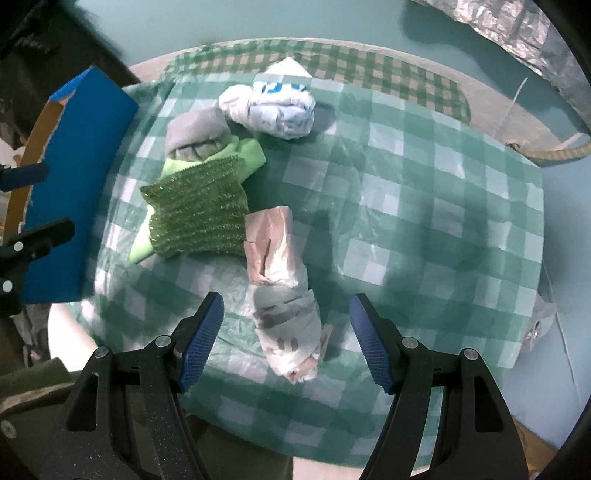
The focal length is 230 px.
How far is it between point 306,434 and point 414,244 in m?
0.204

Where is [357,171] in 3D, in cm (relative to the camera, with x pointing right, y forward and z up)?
(6.3, 18.8, 6.0)

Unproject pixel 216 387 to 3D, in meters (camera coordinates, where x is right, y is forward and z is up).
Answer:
(-0.068, 0.179, -0.144)

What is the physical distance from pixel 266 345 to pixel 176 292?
0.114 m

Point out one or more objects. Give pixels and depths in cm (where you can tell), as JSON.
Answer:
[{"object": "pink-and-white sock roll", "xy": [283, 284], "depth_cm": 13.8}, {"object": "blue box", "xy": [74, 185]}]

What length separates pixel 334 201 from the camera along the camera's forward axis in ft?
0.615

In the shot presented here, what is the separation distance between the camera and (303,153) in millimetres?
198

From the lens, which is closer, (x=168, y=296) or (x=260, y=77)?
(x=168, y=296)

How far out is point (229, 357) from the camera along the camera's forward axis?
0.182m

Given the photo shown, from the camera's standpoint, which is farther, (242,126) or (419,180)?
(242,126)

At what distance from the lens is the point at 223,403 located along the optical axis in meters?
0.175

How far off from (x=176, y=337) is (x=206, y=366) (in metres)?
0.139

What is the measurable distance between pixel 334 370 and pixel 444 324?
10.7cm

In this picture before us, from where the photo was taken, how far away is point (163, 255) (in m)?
0.200

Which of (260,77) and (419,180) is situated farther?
(260,77)

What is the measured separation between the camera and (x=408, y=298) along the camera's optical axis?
16.6 cm

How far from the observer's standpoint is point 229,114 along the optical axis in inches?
7.42

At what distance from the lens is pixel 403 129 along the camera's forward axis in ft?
0.609
